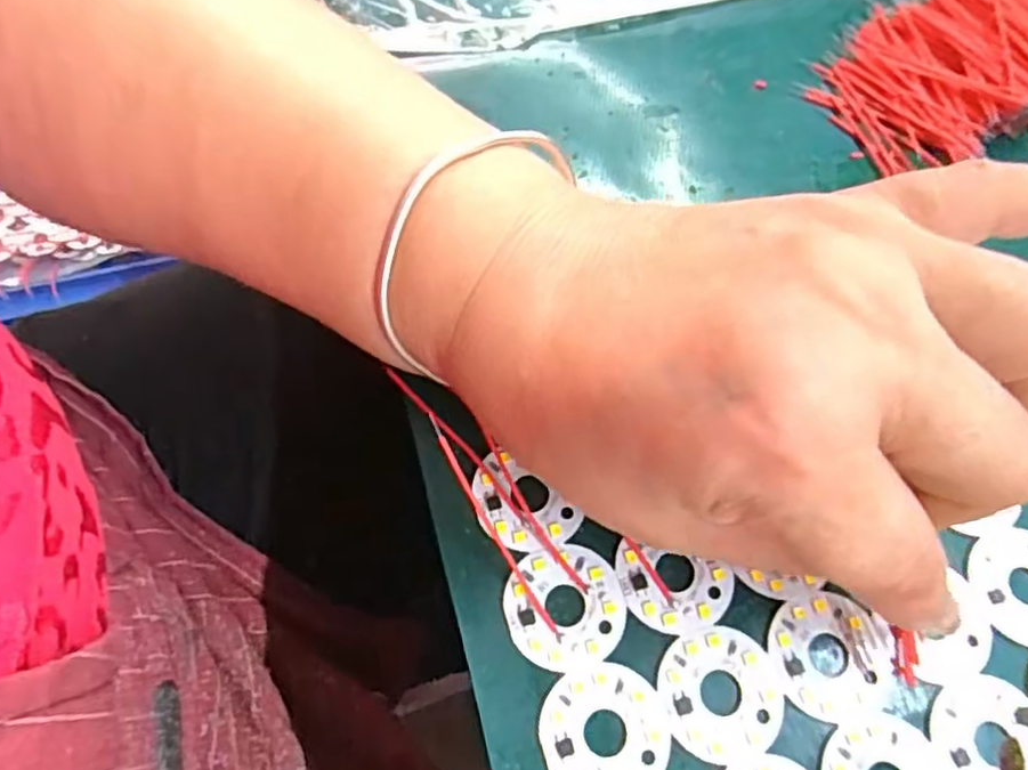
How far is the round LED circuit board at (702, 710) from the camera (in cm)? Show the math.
Endpoints: (698, 630), (744, 759)
True size: about 3.4 cm
Size in pixels = sqrt((744 - 698)^2 + (759 - 630)^2) = 137 px
Focal length: about 730 px
Distance = focal length * true size / size in pixels = 730 * 3.4 / 137 = 18.1 cm
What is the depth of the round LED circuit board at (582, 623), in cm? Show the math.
Endpoints: (568, 544), (568, 673)
True size: about 3.3 cm
Size in pixels = 673 - 544 = 129 px
Distance = focal length * true size / size in pixels = 730 * 3.3 / 129 = 18.7 cm
